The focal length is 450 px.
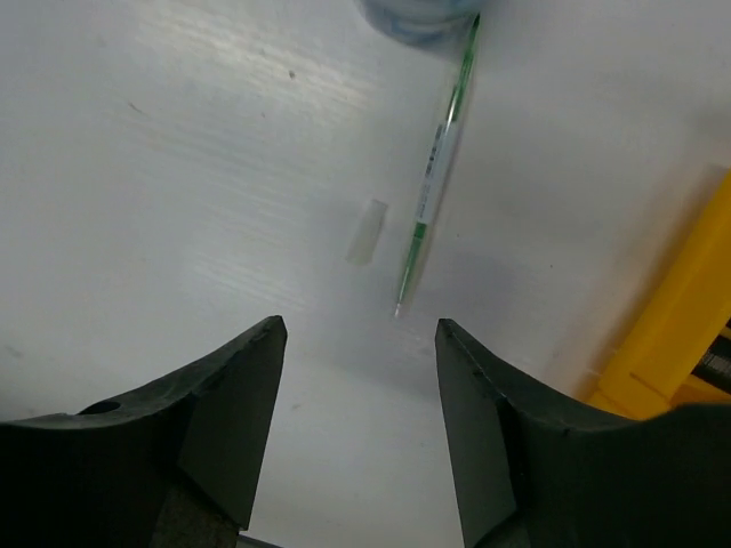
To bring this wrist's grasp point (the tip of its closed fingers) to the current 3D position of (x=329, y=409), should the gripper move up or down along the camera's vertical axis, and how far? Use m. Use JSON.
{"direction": "down", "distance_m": 0.062}

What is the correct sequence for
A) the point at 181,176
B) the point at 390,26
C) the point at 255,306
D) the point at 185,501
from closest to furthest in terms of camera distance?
the point at 185,501 → the point at 390,26 → the point at 181,176 → the point at 255,306

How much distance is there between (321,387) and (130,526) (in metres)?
0.196

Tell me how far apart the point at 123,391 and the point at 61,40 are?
0.608 feet

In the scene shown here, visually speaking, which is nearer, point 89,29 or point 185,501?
point 185,501

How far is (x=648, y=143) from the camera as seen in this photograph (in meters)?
0.210

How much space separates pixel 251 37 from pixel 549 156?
0.149 metres

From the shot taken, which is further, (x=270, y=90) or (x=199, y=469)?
(x=270, y=90)

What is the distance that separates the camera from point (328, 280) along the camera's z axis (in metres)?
0.236

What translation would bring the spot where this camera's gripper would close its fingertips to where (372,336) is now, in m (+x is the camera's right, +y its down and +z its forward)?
(0.004, 0.017, 0.096)

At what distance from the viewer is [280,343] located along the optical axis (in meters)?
0.143

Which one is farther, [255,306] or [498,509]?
[255,306]

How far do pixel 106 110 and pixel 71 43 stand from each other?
0.100ft

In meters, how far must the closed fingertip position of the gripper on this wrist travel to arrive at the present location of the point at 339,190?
0.093

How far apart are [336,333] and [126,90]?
157 millimetres

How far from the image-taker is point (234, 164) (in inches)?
8.59

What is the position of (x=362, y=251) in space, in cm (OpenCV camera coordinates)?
(-0.7, -1.0, 23.1)

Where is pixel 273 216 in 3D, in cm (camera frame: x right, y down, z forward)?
(-5.1, -2.7, 22.6)

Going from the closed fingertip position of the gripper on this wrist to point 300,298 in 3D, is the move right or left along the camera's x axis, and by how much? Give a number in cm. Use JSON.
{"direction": "left", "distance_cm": 3.4}

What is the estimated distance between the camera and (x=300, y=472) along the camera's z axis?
277 millimetres

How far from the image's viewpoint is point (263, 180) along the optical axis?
220 mm

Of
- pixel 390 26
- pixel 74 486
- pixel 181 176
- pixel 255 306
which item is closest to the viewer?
pixel 74 486

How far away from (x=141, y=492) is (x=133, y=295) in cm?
20.6

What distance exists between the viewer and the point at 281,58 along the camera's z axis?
20.3cm

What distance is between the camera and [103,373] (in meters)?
0.257

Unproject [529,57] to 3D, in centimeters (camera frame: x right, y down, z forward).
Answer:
(6.9, -9.6, 20.0)

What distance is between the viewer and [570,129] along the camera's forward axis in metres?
0.210
